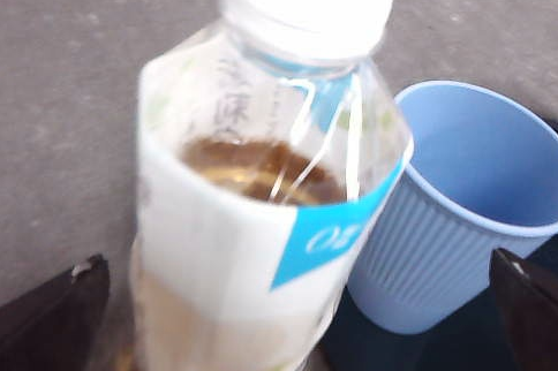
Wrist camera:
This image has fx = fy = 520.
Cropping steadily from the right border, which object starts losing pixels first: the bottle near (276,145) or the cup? The cup
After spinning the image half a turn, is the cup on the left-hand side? Yes
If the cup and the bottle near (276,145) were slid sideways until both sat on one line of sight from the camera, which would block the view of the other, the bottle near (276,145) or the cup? The bottle
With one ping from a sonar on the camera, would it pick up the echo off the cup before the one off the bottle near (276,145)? No
